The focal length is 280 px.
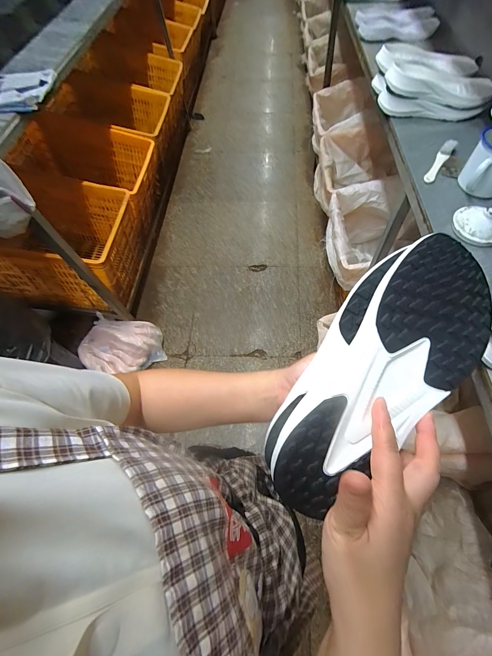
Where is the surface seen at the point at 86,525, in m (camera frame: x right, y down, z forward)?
(-0.090, 0.113, 0.163)

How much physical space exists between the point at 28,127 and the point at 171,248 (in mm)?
1031

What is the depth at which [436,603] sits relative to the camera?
29.47 inches

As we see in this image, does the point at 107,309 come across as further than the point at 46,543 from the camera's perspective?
Yes

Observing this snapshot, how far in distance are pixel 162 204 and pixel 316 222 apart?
1132 mm

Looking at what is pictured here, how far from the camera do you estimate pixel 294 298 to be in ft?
5.532

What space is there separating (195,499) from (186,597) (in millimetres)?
57

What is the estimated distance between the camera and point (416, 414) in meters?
0.220

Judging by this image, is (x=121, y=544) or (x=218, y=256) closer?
(x=121, y=544)

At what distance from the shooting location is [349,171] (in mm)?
1492

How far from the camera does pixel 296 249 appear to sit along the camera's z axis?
1858mm

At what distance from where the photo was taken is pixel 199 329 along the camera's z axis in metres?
1.709

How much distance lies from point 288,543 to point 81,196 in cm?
179.9

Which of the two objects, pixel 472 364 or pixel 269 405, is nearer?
pixel 472 364

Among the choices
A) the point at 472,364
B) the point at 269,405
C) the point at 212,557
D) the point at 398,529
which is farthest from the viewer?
the point at 269,405

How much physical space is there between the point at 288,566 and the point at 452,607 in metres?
0.847

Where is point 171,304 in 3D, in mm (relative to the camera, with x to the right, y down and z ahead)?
(-460, -138, 1801)

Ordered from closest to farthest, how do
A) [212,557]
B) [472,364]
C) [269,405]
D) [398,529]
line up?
[398,529], [212,557], [472,364], [269,405]

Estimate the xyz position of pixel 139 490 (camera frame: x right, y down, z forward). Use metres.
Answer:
(-0.069, 0.108, 0.186)

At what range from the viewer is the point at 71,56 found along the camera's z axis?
1.238m

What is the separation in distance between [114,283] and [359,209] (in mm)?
1228

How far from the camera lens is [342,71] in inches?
72.43

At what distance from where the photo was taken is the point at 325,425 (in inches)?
8.47
